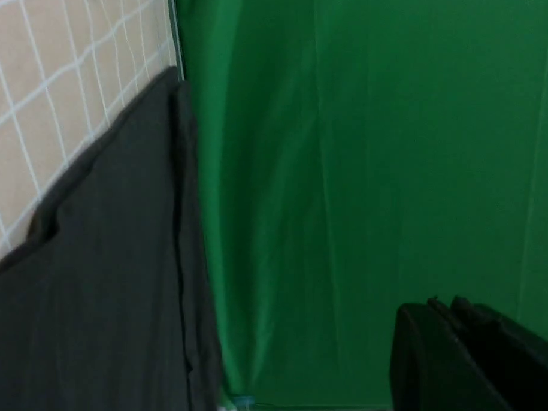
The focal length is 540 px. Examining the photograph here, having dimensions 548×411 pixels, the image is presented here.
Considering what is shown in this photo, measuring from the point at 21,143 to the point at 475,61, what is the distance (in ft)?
1.55

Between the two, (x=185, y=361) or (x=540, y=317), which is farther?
(x=540, y=317)

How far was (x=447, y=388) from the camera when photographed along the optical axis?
3.41 inches

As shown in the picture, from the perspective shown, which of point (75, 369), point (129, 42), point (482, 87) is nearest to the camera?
point (75, 369)

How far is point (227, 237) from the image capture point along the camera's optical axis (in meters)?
0.72

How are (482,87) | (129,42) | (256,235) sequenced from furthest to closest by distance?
1. (256,235)
2. (482,87)
3. (129,42)

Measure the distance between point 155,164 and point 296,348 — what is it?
1.280 ft

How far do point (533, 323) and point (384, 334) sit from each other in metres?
0.19

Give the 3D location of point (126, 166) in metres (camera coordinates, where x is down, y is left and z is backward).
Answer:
(-0.034, 0.130, -0.469)

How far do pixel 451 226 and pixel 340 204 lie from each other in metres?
0.14

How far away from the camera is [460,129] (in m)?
0.63

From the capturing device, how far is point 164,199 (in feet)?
1.85

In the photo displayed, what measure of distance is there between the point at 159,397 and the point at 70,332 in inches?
8.31

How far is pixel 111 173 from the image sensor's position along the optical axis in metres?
0.44

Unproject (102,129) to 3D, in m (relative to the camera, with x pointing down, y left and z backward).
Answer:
(-0.062, 0.140, -0.433)

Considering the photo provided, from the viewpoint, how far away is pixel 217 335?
77.2 cm

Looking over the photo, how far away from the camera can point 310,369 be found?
2.670 feet

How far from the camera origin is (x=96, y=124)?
422 millimetres

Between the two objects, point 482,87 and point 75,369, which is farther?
point 482,87

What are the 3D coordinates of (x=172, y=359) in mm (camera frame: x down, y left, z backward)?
(165, 109, -576)

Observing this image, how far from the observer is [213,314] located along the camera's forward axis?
75.8cm

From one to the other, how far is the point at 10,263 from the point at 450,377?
260mm

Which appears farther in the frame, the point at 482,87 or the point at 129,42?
the point at 482,87
